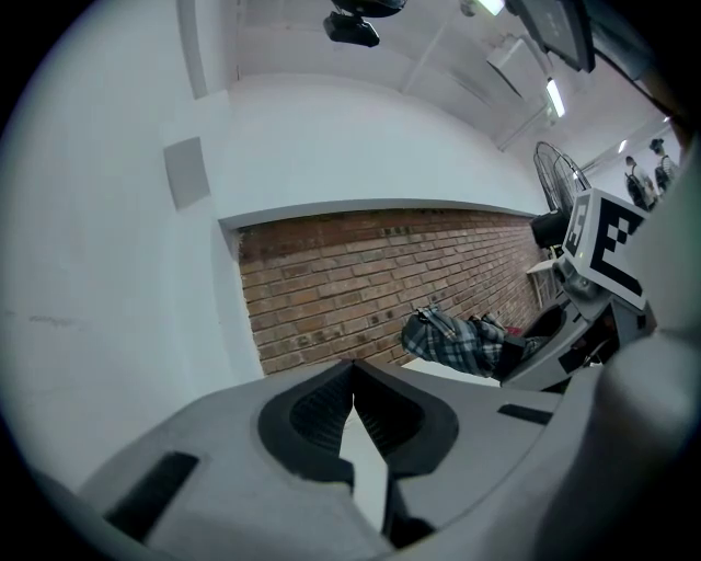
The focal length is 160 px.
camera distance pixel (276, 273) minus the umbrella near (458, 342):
52.8 cm
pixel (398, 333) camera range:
75.7 cm
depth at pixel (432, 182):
86.2 cm
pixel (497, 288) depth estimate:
106.4 cm
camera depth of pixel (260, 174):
57.7 cm
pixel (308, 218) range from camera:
76.6 cm
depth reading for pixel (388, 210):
90.8 cm
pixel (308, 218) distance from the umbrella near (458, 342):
78.5 cm
